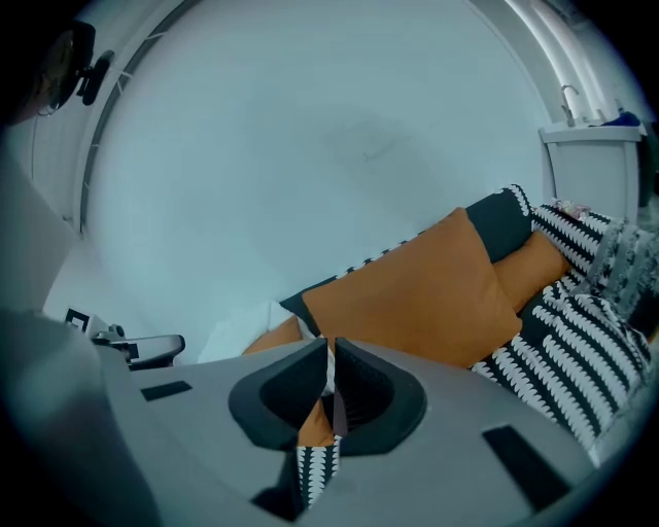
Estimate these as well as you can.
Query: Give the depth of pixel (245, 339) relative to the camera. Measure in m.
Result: Approximately 0.489 metres.
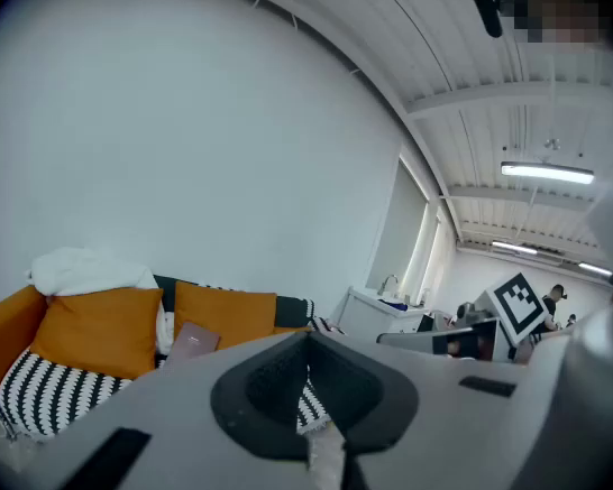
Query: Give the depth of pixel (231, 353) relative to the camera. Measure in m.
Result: Approximately 0.074 metres.
